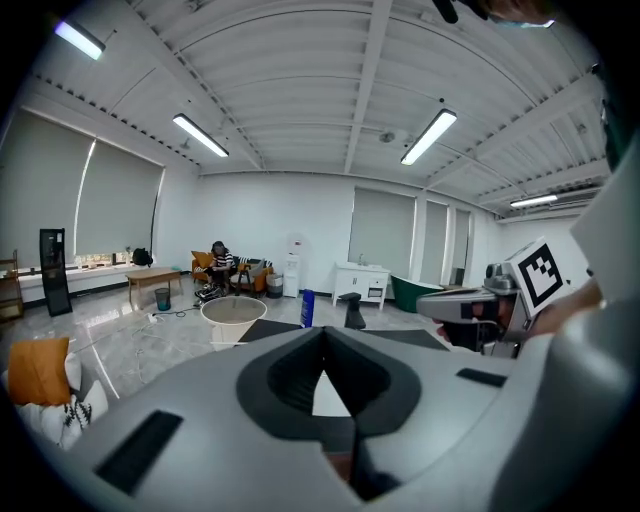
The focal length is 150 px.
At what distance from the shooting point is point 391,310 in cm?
264.7

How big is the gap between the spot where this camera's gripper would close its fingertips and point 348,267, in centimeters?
261.4

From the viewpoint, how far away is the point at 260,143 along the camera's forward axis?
7.312 feet

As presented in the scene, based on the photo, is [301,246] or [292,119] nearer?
[292,119]

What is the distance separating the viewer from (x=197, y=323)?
1.43 metres

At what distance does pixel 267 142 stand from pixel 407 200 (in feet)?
10.49

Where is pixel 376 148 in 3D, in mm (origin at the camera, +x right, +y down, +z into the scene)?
(940, -1801, 2132)

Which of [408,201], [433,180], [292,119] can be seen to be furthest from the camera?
[408,201]

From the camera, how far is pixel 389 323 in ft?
7.00

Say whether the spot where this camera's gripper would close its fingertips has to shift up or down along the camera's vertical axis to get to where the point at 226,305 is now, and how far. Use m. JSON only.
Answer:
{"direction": "down", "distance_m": 0.478}

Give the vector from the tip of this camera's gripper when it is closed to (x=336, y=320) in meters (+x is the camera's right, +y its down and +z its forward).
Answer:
(0.231, 0.929, 2.035)

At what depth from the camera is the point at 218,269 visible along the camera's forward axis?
94.33 inches

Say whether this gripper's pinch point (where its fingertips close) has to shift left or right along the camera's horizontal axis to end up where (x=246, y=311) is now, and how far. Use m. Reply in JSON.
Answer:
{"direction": "left", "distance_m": 0.825}

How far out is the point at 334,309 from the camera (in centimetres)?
252.8

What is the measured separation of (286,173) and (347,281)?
8.721ft

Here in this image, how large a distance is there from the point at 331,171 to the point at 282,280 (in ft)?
7.96

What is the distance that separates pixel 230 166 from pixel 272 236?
2005 mm

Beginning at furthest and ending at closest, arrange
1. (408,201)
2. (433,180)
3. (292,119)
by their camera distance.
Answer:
(408,201) > (433,180) > (292,119)

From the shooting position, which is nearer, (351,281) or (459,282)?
(351,281)

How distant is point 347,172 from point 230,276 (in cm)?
309.1

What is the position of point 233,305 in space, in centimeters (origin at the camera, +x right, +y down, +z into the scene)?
(-94.5, 54.7, 145.6)

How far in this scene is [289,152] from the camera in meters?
2.54

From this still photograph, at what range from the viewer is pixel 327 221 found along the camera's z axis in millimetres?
3112

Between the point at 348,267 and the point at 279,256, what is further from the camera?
the point at 279,256

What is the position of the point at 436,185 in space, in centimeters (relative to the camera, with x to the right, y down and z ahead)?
(264.8, -159.9, 275.3)

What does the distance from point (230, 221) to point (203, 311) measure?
2.68 meters

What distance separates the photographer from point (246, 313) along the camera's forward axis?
1500mm
